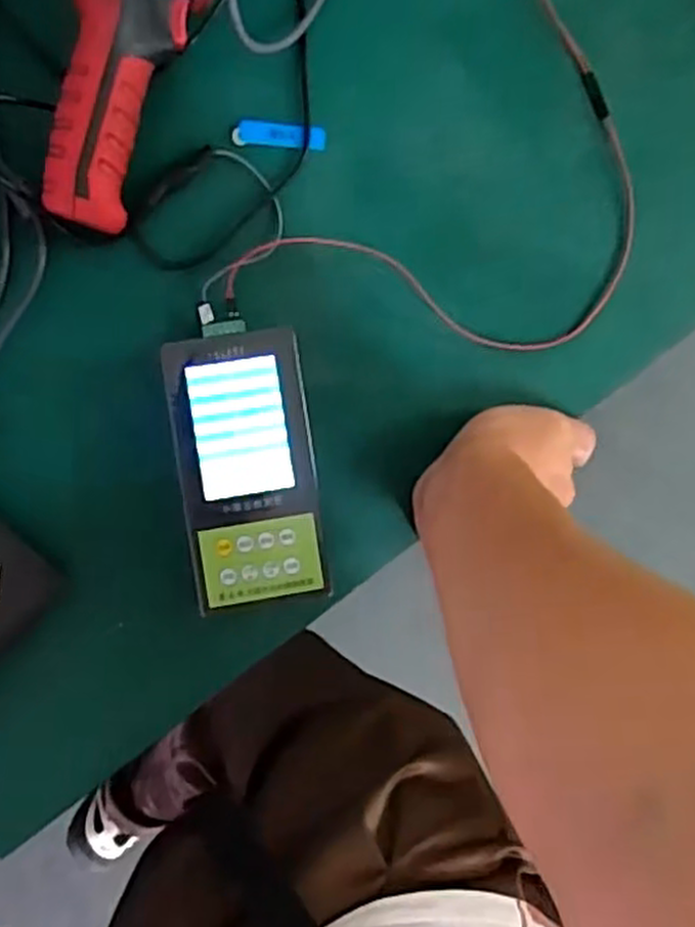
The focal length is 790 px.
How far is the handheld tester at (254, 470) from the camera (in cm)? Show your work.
Edge pixels: (230, 331), (269, 600)
Physical size ≈ 15.3 cm
Size in pixels = √((269 - 230)² + (600 - 331)²) = 272 px
Distance from the camera = focal length · physical size / size in pixels = 790 · 15.3 / 272 = 44.4 cm
